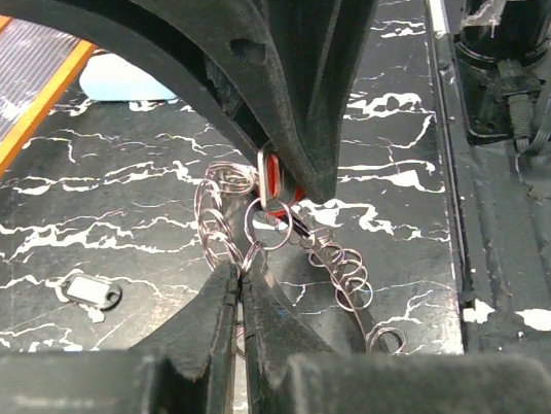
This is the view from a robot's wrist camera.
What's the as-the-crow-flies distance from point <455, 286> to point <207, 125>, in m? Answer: 0.239m
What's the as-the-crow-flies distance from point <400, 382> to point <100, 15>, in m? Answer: 0.090m
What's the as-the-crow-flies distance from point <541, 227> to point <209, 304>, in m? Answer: 0.256m
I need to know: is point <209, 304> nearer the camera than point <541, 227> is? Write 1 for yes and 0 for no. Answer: 1
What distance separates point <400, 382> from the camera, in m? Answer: 0.032m
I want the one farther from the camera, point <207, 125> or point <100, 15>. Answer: Point <207, 125>
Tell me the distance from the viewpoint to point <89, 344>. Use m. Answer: 0.289m
